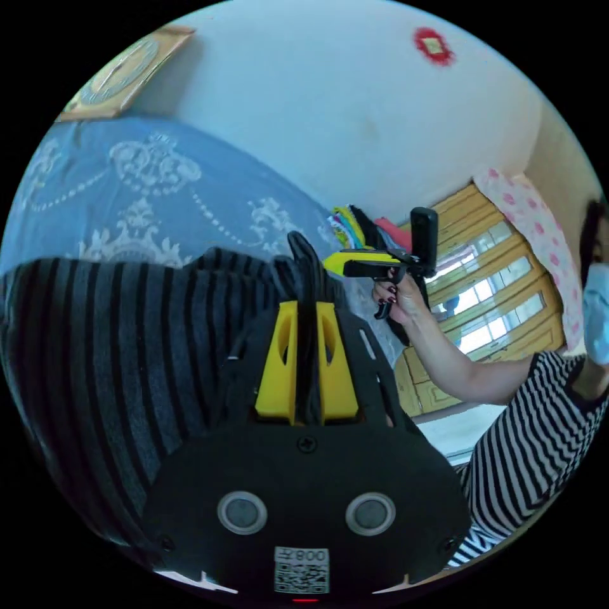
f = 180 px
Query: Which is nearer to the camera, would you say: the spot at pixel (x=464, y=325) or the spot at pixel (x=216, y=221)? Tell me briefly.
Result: Should be the spot at pixel (x=216, y=221).
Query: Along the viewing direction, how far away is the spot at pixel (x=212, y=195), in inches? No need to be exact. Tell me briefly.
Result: Somewhere near 15 in.
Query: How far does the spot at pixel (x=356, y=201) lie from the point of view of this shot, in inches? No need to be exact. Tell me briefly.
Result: 48 in from the camera.
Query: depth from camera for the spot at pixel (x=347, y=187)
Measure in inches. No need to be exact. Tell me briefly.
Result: I'd say 42 in.
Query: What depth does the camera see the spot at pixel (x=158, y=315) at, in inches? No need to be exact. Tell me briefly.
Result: About 7 in from the camera.
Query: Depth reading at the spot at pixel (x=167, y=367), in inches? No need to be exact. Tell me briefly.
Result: Approximately 6 in.
